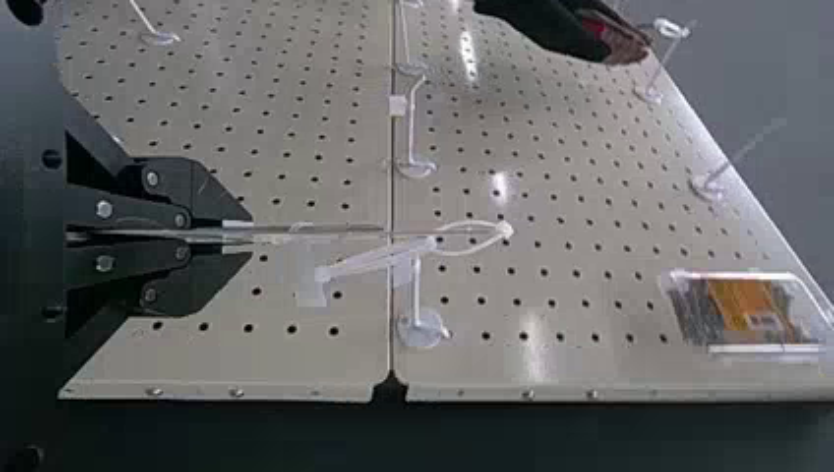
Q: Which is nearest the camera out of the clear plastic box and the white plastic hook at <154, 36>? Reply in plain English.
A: It's the clear plastic box.
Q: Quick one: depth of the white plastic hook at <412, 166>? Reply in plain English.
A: 40.8 cm from the camera.
